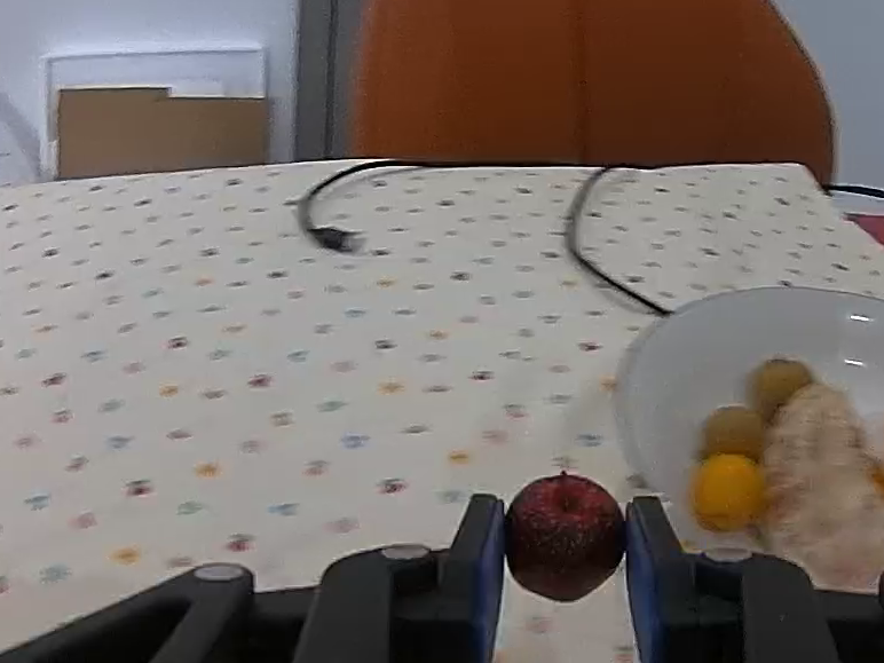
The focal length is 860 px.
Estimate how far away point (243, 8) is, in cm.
150.5
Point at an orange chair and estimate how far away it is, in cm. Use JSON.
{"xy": [590, 53], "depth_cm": 72.3}
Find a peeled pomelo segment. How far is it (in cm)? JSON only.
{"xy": [818, 479], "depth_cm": 26.2}
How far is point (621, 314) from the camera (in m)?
0.40
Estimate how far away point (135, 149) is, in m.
1.50
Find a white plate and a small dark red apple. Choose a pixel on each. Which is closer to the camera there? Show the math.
White plate: pixel (818, 324), depth ≈ 35.8 cm
Small dark red apple: pixel (566, 533), depth ≈ 14.4 cm
Comparison: 14.4 < 35.8
Closer: small dark red apple
